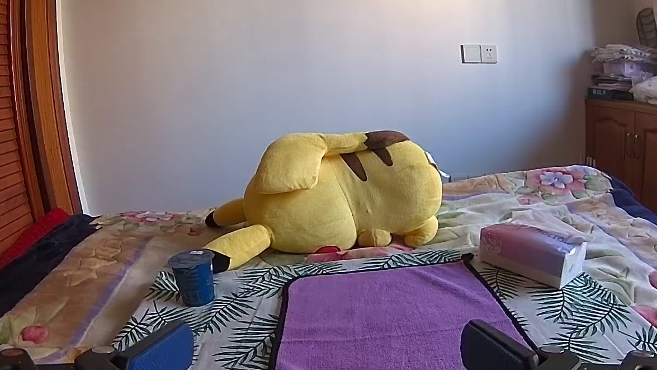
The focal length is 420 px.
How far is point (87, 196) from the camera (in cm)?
176.2
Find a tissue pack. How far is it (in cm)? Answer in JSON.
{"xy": [533, 253], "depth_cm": 54.0}
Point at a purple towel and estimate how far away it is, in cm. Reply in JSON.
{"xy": [382, 326], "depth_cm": 47.2}
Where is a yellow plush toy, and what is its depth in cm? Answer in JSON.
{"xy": [343, 197], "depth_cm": 75.5}
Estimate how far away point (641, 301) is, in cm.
47.9
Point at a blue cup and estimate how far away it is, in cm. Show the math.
Position in the image: (194, 279)
Edge pixels: (189, 251), (193, 306)
Span in pixels = √((193 - 189)² + (306 - 251)²) = 55 px
True span ≈ 7.8 cm
Depth = focal length · true span / span in pixels = 420 · 7.8 / 55 = 59.6 cm
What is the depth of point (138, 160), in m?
1.720
